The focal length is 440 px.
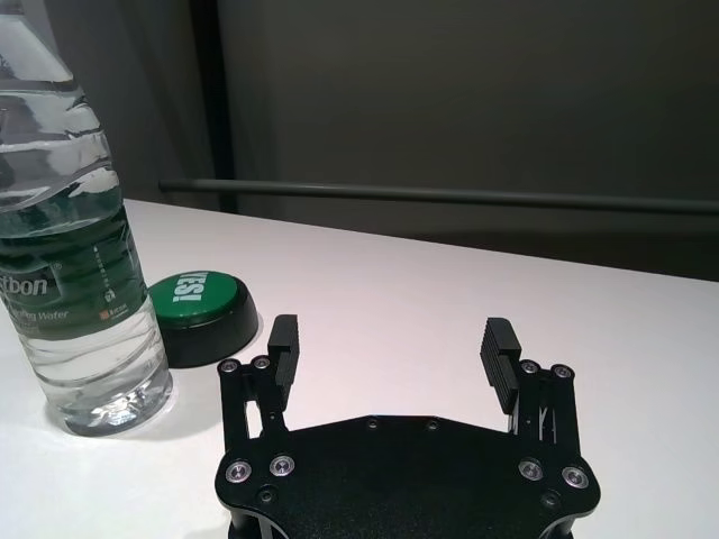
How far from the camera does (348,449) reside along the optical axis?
0.107 m

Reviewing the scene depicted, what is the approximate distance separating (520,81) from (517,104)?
0.134 ft

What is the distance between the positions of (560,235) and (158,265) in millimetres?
767

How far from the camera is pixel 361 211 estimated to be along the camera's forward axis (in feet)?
3.217

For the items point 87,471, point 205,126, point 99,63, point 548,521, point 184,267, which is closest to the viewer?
point 548,521

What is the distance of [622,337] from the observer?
328mm

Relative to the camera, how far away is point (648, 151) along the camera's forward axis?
802mm

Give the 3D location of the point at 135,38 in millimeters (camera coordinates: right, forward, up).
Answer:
(-373, 721, 388)

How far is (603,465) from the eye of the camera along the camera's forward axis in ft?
0.742

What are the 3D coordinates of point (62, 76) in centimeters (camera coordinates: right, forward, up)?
(-12.2, 17.9, 8.1)

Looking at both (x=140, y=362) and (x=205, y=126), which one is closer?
(x=140, y=362)

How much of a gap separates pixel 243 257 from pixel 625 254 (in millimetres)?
784

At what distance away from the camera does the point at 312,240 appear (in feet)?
1.570

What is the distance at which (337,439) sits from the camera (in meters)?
0.109

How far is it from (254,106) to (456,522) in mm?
977

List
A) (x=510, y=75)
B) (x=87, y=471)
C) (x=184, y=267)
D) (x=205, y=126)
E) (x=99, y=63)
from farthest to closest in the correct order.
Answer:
(x=205, y=126) → (x=510, y=75) → (x=99, y=63) → (x=184, y=267) → (x=87, y=471)

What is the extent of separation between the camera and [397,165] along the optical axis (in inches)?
36.45

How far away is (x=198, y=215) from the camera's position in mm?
546

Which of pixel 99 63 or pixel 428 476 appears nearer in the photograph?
pixel 428 476

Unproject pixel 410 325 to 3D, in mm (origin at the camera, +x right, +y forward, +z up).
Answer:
(37, 337, -38)

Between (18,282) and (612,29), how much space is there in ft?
2.906

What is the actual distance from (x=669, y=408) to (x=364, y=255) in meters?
0.277

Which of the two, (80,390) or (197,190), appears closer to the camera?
(80,390)
